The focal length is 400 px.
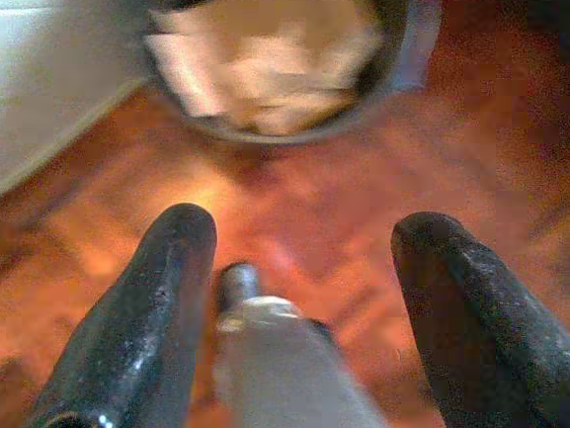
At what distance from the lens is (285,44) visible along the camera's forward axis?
0.470 meters

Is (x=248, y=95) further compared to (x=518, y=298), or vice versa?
(x=248, y=95)

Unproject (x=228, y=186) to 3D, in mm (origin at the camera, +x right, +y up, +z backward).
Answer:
(-89, 43, -636)

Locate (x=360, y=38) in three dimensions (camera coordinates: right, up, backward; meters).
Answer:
(0.078, 0.182, -0.408)

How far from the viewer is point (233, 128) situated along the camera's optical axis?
0.450m

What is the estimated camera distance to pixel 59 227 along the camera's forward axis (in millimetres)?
611

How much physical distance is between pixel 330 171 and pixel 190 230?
57.8 centimetres

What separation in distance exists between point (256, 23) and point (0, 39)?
10.76 inches

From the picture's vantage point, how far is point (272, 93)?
1.520 feet

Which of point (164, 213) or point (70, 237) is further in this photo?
point (70, 237)

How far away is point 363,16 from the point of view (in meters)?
0.411

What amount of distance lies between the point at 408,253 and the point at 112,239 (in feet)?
1.975

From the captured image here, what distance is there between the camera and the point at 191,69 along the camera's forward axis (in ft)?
1.461

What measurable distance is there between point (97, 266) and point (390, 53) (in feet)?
1.687

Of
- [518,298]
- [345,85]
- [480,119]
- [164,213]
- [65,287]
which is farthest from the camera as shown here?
[480,119]

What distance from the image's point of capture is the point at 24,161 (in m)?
0.584

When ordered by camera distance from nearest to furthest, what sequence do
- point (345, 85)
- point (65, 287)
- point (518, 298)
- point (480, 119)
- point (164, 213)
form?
point (518, 298)
point (164, 213)
point (345, 85)
point (65, 287)
point (480, 119)

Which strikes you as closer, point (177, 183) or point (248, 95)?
point (248, 95)

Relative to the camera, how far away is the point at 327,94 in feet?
1.393

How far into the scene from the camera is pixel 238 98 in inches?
18.56

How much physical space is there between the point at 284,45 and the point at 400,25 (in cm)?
14.7

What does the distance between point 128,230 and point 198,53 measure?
0.301 meters

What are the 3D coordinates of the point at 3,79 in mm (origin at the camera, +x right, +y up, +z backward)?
(-309, 147, -424)
